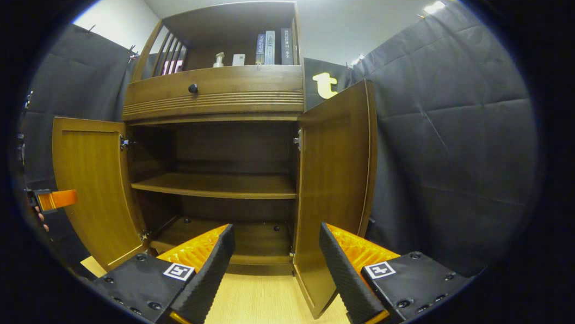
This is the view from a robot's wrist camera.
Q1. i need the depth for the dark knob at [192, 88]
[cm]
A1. 36.6 centimeters

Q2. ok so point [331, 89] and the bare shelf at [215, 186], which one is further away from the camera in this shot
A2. point [331, 89]

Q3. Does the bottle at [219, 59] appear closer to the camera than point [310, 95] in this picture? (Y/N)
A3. Y

